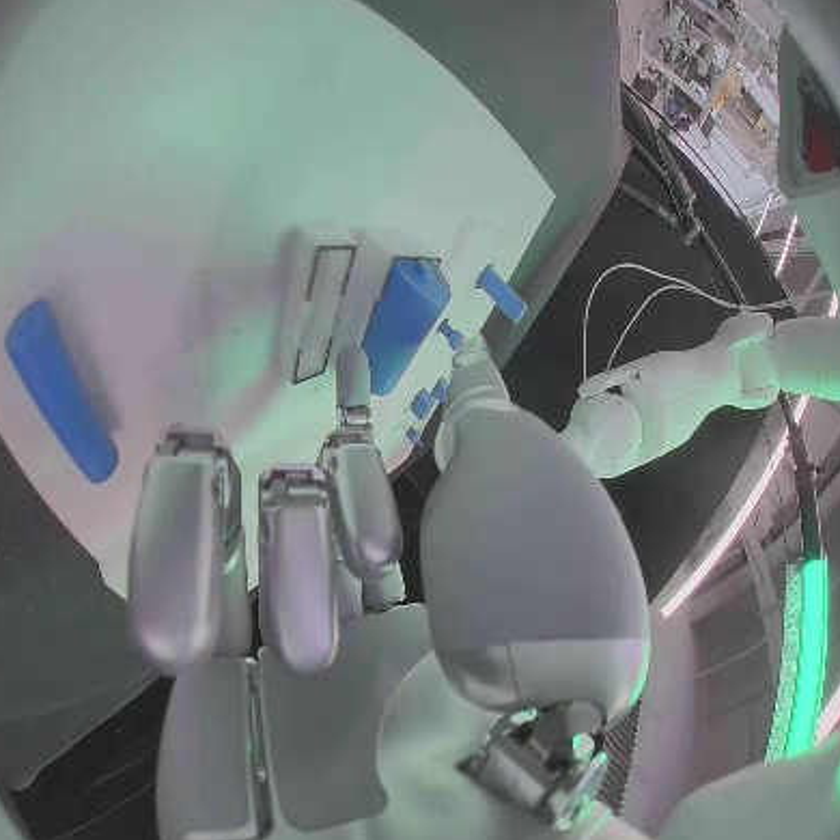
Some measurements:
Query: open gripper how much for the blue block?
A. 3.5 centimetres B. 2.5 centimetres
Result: B.
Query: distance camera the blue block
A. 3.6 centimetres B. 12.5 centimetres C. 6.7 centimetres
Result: B.
